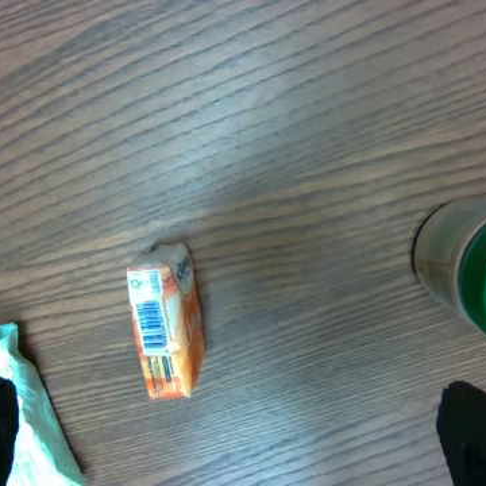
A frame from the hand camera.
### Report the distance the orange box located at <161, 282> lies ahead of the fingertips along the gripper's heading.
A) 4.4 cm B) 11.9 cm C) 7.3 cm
B)

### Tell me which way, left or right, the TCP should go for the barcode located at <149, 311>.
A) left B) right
A)

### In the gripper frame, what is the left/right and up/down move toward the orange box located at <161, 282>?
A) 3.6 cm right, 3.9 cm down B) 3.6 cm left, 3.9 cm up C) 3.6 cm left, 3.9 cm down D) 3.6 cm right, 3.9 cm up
C)

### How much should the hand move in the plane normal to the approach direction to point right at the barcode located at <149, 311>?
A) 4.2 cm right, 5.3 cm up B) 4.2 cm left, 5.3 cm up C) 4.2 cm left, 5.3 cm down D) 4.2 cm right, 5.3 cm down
C)

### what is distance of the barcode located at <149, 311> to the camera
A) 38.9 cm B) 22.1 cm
B)

